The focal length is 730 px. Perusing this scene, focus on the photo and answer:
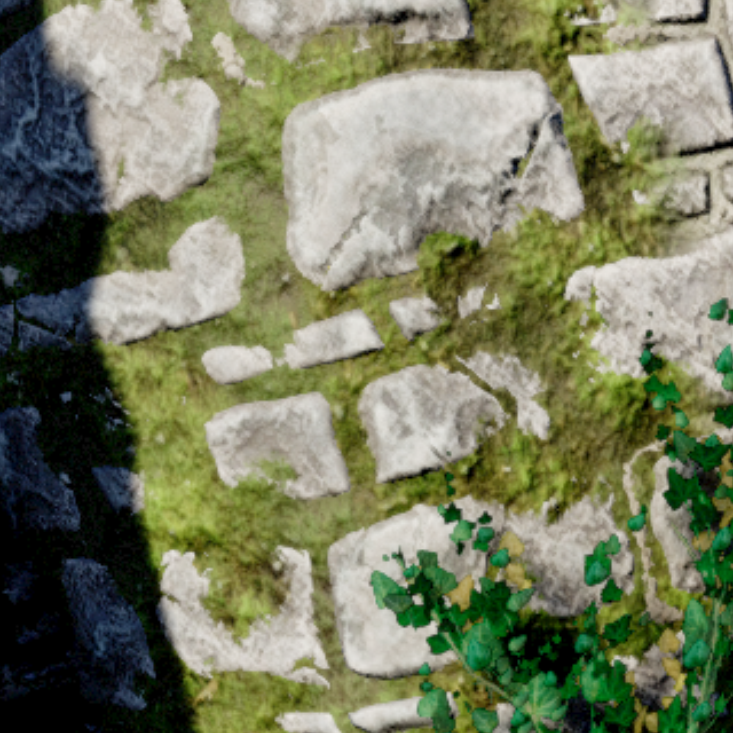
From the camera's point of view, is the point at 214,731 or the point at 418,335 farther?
the point at 214,731

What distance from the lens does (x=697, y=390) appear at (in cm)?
230

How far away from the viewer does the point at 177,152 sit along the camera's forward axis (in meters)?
2.55

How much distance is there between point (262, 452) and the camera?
8.09 feet

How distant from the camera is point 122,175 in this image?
2729mm

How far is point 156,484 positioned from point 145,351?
1.61ft

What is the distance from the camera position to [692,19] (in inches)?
93.9

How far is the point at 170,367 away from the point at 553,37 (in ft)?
5.46

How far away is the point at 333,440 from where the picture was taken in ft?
7.67

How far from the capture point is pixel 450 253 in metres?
2.26

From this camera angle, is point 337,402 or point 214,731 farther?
point 214,731

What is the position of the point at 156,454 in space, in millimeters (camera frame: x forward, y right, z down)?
(2808, -742, 338)

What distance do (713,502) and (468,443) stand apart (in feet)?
2.46

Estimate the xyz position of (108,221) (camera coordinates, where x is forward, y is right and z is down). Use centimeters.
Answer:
(281, -87, -49)

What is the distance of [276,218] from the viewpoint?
2.37 meters

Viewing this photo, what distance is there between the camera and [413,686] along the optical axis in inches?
89.5

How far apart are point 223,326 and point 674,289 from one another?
1.48m

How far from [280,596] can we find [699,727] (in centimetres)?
139

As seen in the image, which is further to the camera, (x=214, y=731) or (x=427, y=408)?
(x=214, y=731)

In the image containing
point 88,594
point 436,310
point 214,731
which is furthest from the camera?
point 88,594

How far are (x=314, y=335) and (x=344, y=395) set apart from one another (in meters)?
0.21

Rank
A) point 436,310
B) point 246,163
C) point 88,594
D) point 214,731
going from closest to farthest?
point 436,310
point 246,163
point 214,731
point 88,594

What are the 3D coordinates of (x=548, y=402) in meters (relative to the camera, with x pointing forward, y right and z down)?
(2.25, 0.58, 0.12)
